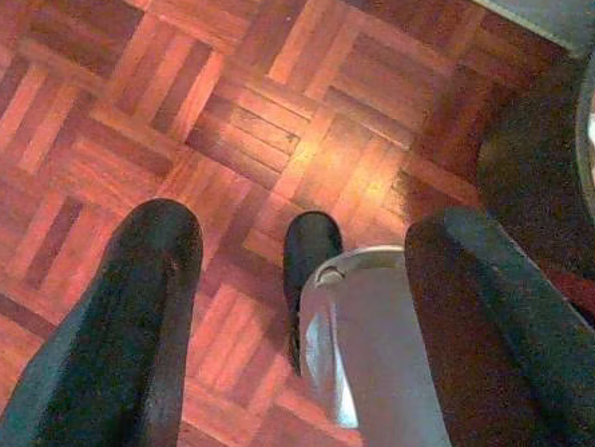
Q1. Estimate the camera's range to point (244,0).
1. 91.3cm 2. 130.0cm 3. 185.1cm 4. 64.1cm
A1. 4

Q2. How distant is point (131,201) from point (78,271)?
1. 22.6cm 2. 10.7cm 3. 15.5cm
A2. 2

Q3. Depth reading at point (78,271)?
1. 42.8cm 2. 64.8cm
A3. 2

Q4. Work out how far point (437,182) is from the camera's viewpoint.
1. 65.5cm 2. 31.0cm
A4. 1

